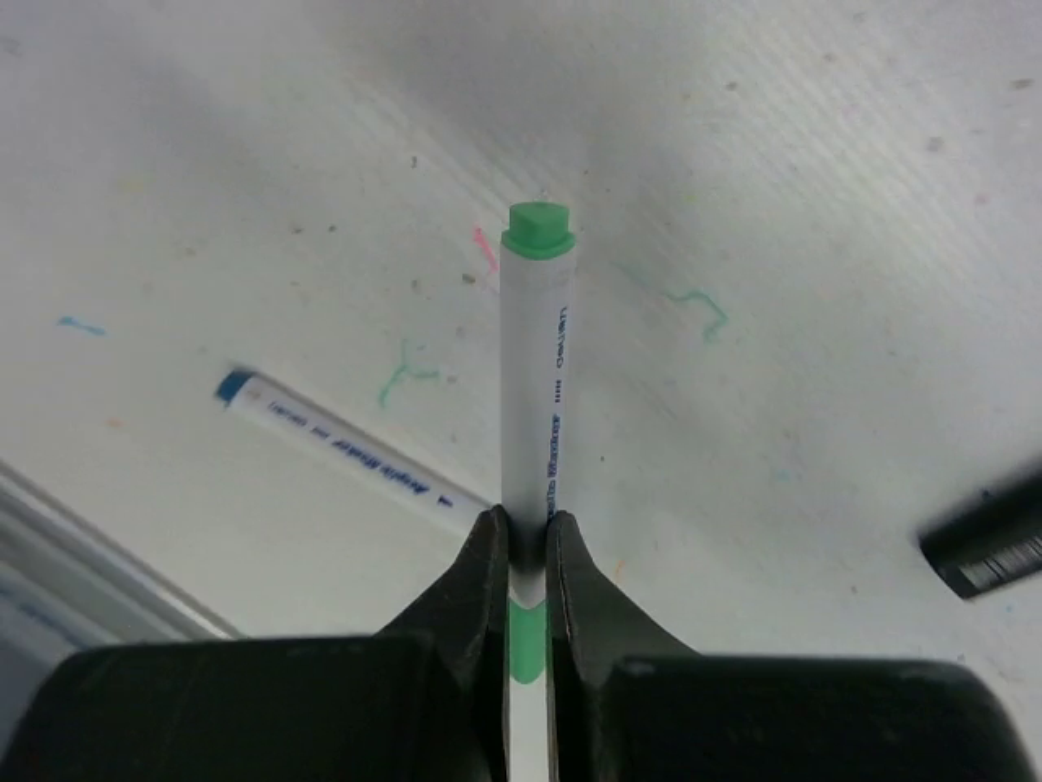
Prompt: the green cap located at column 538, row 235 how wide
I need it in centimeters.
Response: 1.1 centimeters

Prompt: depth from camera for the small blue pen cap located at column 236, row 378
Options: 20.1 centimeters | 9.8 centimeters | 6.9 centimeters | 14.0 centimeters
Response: 20.1 centimeters

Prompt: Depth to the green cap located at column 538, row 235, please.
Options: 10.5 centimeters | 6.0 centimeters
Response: 10.5 centimeters

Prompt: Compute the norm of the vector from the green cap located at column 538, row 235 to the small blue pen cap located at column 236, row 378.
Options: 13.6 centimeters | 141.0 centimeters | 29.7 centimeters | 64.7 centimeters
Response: 13.6 centimeters

